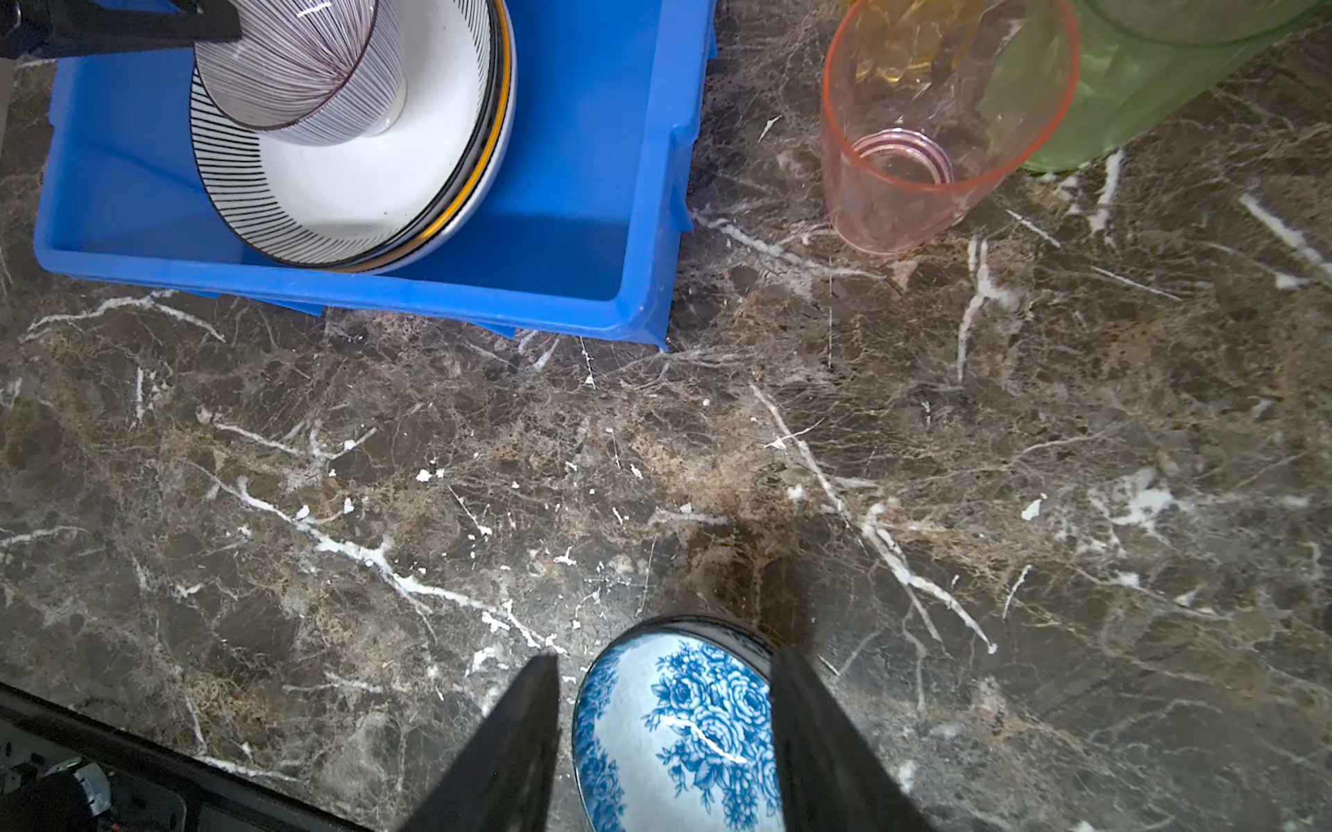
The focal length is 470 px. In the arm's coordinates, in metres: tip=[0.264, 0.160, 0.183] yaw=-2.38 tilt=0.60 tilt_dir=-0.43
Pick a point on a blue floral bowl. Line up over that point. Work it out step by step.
Blue floral bowl: pixel (673, 712)
Going straight down, the gripper lands at: (737, 536)
Gap right in the image ≈ -0.031 m
Gap up in the image ≈ -0.079 m
Image right, in the arm's axes = (cos(yaw), sin(yaw)) = (cos(-2.38), sin(-2.38)) = (-0.724, -0.690)
Image up, in the arm's axes = (-sin(yaw), cos(yaw)) = (0.690, -0.724)
Move = gap right × image right + gap up × image up = -0.031 × (-0.724, -0.690) + (-0.079) × (0.690, -0.724) = (-0.032, 0.079) m
Target = tip + move = (0.264, 0.160) + (-0.032, 0.079) = (0.232, 0.239) m
Distance to move = √((-0.032)² + 0.079²) = 0.085 m
Lined up already (within 0.02 m)? 0.085 ≥ 0.02, so no
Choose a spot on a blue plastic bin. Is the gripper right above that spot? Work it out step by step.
Blue plastic bin: pixel (562, 258)
Going straight down, the gripper lands at: (737, 536)
Gap right in the image ≈ -0.103 m
Gap up in the image ≈ 0.157 m
Image right, in the arm's axes = (cos(yaw), sin(yaw)) = (cos(-2.38), sin(-2.38)) = (-0.724, -0.690)
Image up, in the arm's axes = (-sin(yaw), cos(yaw)) = (0.690, -0.724)
Move = gap right × image right + gap up × image up = -0.103 × (-0.724, -0.690) + 0.157 × (0.690, -0.724) = (0.183, -0.043) m
Target = tip + move = (0.264, 0.160) + (0.183, -0.043) = (0.447, 0.117) m
Distance to move = √(0.183² + (-0.043)²) = 0.188 m
Lined up (within 0.02 m)? 0.188 ≥ 0.02, so no
